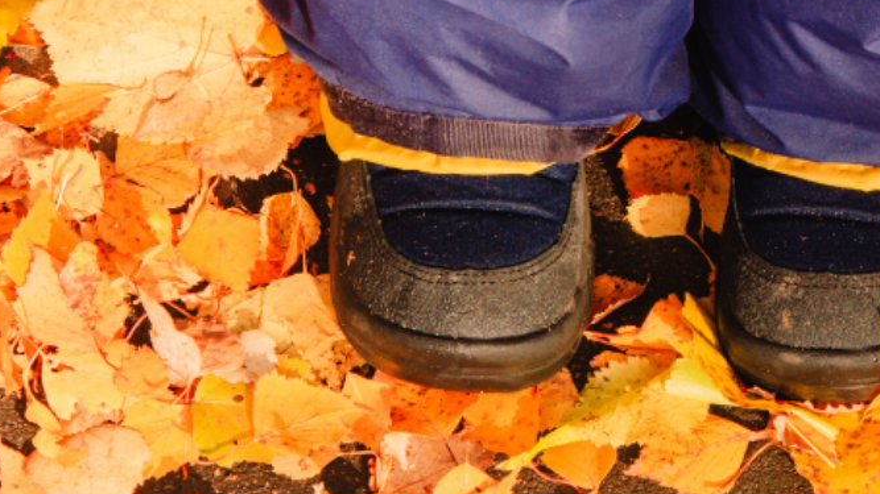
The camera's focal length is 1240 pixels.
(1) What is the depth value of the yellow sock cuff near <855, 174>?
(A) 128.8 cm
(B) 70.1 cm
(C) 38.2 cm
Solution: C
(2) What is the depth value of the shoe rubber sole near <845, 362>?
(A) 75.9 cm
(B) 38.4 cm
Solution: B
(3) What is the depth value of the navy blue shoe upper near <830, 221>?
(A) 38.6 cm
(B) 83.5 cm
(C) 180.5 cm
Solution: A
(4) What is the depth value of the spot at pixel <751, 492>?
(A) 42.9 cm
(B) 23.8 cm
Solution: A
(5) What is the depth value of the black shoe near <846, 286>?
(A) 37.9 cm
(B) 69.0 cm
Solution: A
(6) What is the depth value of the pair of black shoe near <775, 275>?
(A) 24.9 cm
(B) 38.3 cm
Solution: B
